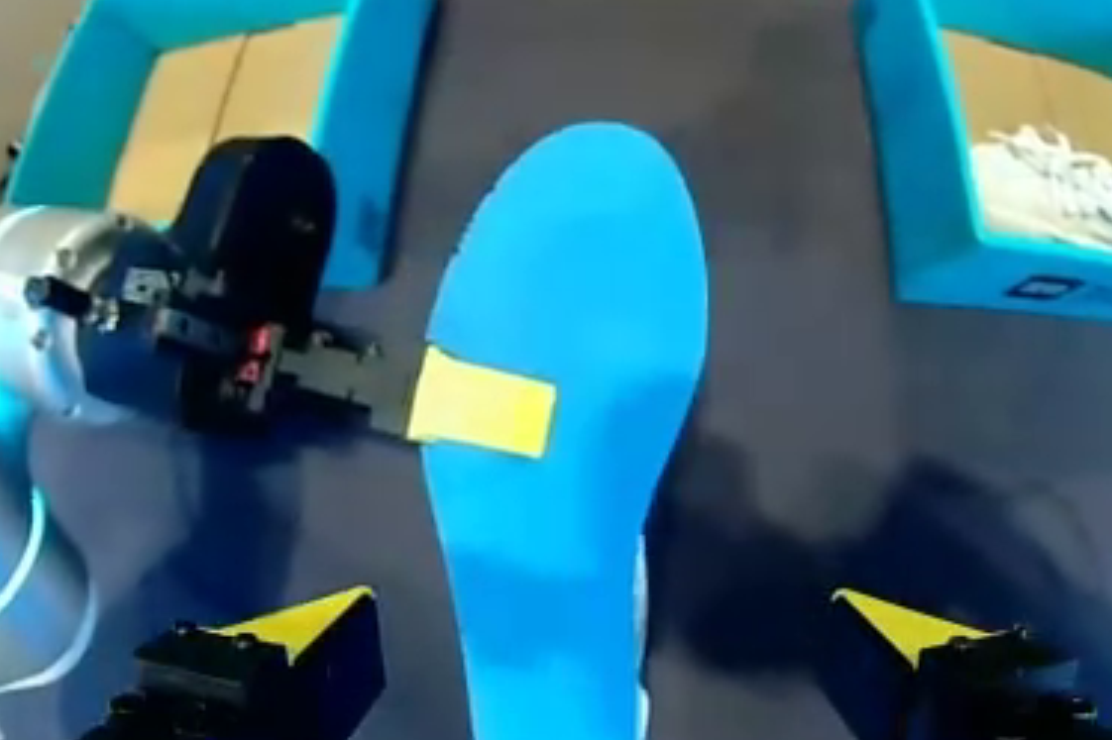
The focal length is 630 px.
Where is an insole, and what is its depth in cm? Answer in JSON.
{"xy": [572, 289], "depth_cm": 19.6}
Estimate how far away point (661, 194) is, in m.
0.21
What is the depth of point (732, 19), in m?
0.50
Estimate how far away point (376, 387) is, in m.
0.17
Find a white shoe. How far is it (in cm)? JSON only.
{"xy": [1048, 191], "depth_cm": 38.4}
